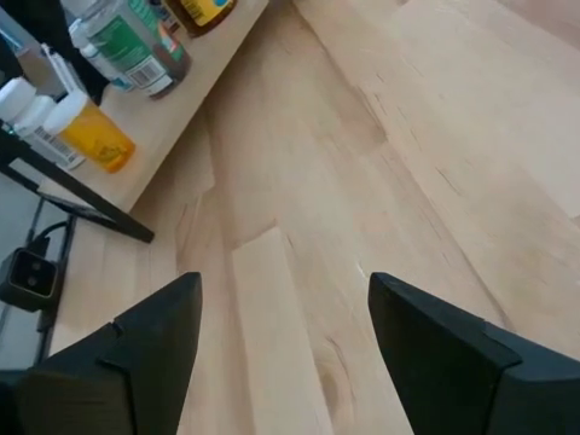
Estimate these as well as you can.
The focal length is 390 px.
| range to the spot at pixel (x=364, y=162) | 0.270 m |
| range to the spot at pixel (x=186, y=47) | 0.414 m |
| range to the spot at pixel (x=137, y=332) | 0.067 m |
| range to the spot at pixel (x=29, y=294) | 0.340 m |
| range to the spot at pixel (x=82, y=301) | 0.344 m |
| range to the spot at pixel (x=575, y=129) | 0.213 m |
